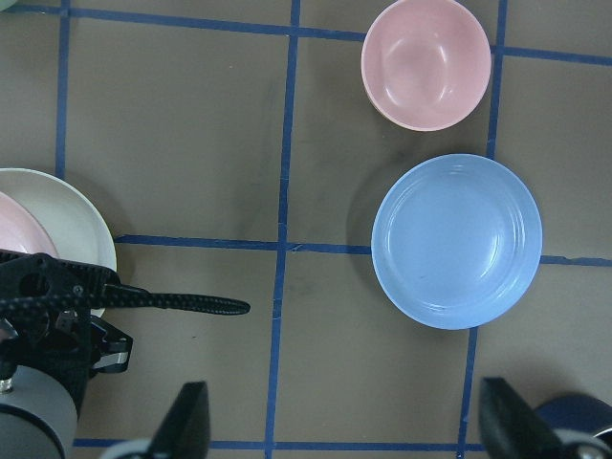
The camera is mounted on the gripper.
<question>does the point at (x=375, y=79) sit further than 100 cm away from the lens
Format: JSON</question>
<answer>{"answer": false}</answer>
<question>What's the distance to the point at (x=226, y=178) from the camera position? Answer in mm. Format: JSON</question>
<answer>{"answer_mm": 501}</answer>
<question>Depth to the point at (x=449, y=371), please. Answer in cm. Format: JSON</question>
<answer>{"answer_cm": 54}</answer>
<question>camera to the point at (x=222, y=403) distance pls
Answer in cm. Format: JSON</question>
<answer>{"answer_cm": 52}</answer>
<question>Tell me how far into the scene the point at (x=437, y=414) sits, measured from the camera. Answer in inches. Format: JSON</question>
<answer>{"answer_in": 21}</answer>
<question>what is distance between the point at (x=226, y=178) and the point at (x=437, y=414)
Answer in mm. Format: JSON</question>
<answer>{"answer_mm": 382}</answer>
